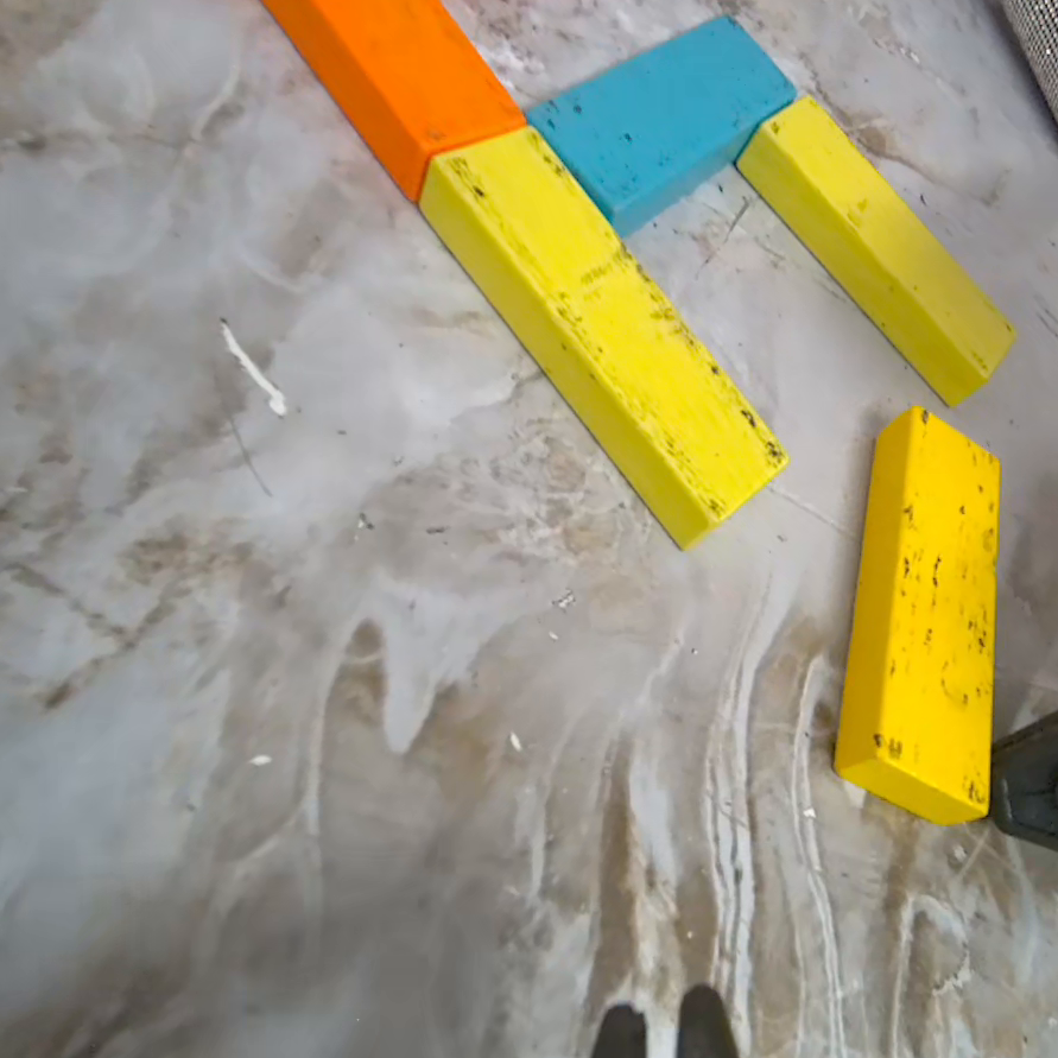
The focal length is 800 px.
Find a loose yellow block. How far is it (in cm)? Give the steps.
Location: (922, 613)
Edges: (910, 812), (932, 415)
Size in the image = sqrt((932 - 910)^2 + (812 - 415)^2) = 398 px
Real size ≈ 9.1 cm
Depth = focal length * real size / size in the image = 800 * 9.1 / 398 = 18.3 cm
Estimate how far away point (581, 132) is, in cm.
17.9
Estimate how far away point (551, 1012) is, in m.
0.13
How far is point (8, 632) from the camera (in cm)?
11.2
